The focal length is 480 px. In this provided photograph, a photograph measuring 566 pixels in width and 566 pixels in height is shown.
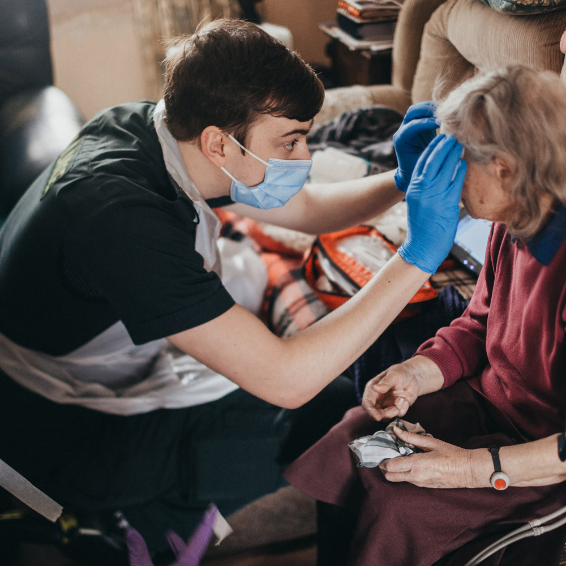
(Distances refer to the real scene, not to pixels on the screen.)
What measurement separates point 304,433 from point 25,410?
25.6 inches

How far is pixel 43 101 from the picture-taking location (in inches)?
85.2

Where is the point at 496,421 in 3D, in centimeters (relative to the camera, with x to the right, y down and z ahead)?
(42, 27, 93)

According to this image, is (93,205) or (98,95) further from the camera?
(98,95)

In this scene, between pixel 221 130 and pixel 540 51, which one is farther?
pixel 540 51

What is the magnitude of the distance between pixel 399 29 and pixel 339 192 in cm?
104

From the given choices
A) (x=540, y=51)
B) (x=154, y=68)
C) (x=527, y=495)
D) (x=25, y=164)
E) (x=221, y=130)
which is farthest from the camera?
(x=154, y=68)

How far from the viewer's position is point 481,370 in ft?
3.41

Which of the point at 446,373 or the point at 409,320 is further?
the point at 409,320

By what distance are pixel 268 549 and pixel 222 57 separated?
1.33 meters

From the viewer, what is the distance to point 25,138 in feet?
6.33

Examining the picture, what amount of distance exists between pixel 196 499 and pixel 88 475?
25cm

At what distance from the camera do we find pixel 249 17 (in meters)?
2.99

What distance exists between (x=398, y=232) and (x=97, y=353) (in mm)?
957

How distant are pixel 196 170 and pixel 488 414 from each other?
32.2 inches

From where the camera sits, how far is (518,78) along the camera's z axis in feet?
2.35

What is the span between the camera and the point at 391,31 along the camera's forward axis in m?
2.28

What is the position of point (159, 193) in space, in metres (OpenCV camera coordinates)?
(-0.27, -0.20, 1.04)

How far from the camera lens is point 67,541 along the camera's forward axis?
1.08m

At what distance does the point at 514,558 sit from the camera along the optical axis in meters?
0.80

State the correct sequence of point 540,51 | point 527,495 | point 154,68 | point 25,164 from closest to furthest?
1. point 527,495
2. point 540,51
3. point 25,164
4. point 154,68

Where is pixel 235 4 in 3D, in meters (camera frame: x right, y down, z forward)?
(-0.31, -1.78, 3.04)

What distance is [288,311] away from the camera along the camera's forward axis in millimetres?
1526
